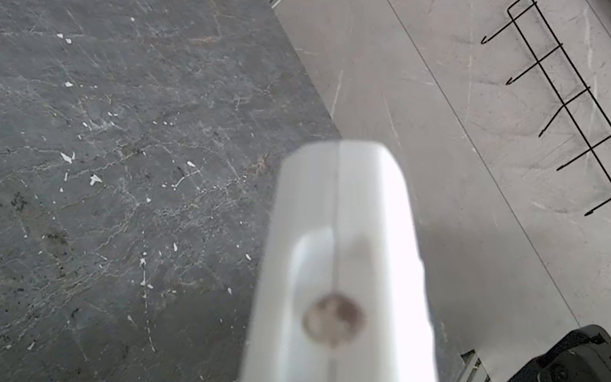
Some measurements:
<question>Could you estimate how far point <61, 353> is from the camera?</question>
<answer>32.6 centimetres</answer>
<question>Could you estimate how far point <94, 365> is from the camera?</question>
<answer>33.6 centimetres</answer>
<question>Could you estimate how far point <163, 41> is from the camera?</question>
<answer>59.4 centimetres</answer>
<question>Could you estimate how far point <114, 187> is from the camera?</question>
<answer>42.7 centimetres</answer>
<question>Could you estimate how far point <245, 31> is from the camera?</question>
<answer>77.4 centimetres</answer>
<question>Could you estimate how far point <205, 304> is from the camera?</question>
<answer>43.0 centimetres</answer>
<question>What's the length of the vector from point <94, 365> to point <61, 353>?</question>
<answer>2.1 centimetres</answer>
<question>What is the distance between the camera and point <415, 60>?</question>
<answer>83.6 centimetres</answer>
